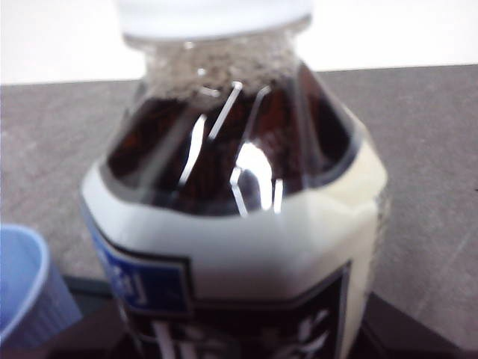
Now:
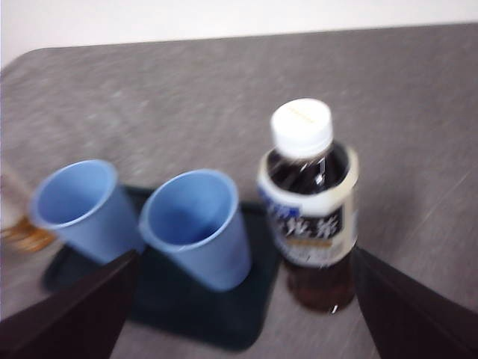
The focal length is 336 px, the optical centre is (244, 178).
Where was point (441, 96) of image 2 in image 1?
[407, 141]
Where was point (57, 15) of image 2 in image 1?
out of view
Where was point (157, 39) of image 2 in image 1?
[71, 81]
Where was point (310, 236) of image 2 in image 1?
out of view
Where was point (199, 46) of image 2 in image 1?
[118, 89]
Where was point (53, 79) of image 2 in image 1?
out of view
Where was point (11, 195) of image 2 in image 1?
out of view
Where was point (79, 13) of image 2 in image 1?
out of view
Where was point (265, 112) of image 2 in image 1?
hidden
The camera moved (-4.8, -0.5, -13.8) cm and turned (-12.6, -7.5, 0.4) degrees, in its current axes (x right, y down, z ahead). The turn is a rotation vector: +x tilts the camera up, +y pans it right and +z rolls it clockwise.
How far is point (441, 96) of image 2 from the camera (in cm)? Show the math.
Same point in image 1: (407, 141)
Lens distortion: small
With the camera's turn undone = (407, 141) rotated by (12.6, 7.5, -0.4) degrees = (476, 55)
Parallax in y = 55 - 96 = -41 px
Pixels from centre = 55 - 178 = -123 px
Depth = (focal length * move down - pixels from centre * move ahead) / parallax = (336 * (-0.5) - (-123) * (-13.8)) / (-41) = (-168 - 1697.4) / (-41) = -1865.4 / (-41) = 45.5 cm
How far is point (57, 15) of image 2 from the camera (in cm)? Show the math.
Same point in image 1: out of view, so can't triangulate
Depth ≈ 76.2 cm
